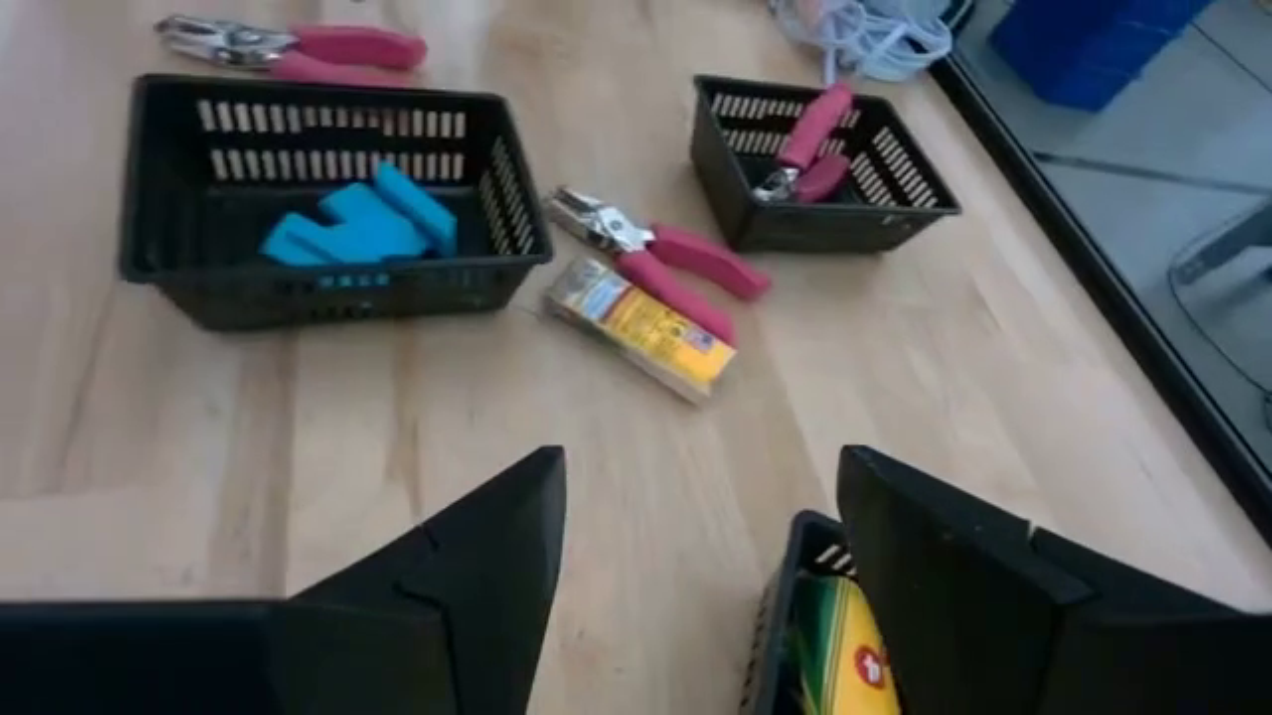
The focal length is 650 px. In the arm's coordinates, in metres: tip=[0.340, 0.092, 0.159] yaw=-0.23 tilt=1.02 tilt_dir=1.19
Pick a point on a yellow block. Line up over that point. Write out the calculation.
Yellow block: pixel (636, 326)
Spot straight below the gripper: (562, 670)
Error right in the picture ≈ 0.022 m
Error up in the picture ≈ 0.152 m
Picture right, in the arm's axes = (cos(yaw), sin(yaw)) = (cos(-0.23), sin(-0.23)) = (0.974, -0.228)
Picture up, in the arm's axes = (-sin(yaw), cos(yaw)) = (0.228, 0.974)
Move = error right × picture right + error up × picture up = 0.022 × (0.974, -0.228) + 0.152 × (0.228, 0.974) = (0.056, 0.143) m
Goal = tip + move = (0.340, 0.092) + (0.056, 0.143) = (0.396, 0.235) m
Length of the move = √(0.056² + 0.143²) = 0.154 m
Lined up already (within 0.02 m)? 0.154 ≥ 0.02, so no
